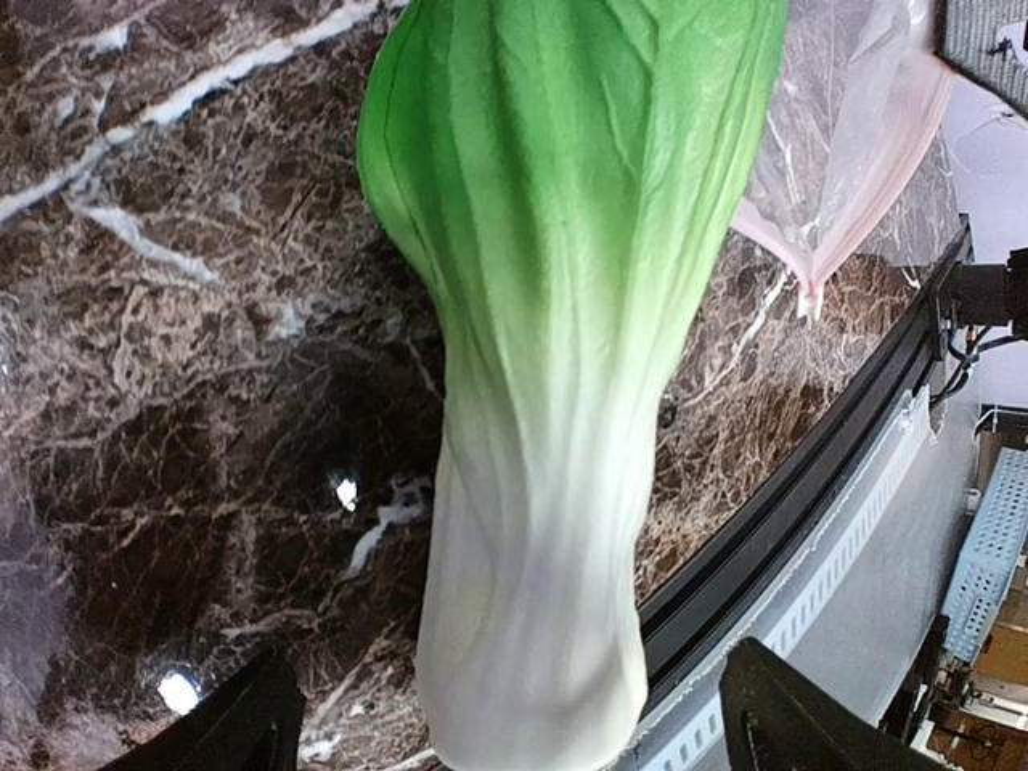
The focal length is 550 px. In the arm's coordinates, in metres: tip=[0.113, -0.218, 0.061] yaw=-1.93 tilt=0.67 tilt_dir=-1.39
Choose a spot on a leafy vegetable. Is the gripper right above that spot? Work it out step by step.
Leafy vegetable: at (554, 148)
Going straight down, the gripper lands at: (498, 667)
Error right in the picture ≈ 0.004 m
Error up in the picture ≈ 0.091 m
Picture right, in the arm's axes = (cos(yaw), sin(yaw)) = (cos(-1.93), sin(-1.93)) = (-0.352, -0.936)
Picture up, in the arm's axes = (-sin(yaw), cos(yaw)) = (0.936, -0.352)
Move = error right * picture right + error up * picture up = 0.004 * (-0.352, -0.936) + 0.091 * (0.936, -0.352) = (0.084, -0.036) m
New position = tip + move = (0.113, -0.218) + (0.084, -0.036) = (0.197, -0.254) m
Distance to move = sqrt(0.084^2 + (-0.036)^2) = 0.091 m
Lined up (within 0.02 m)? 0.091 >= 0.02, so no
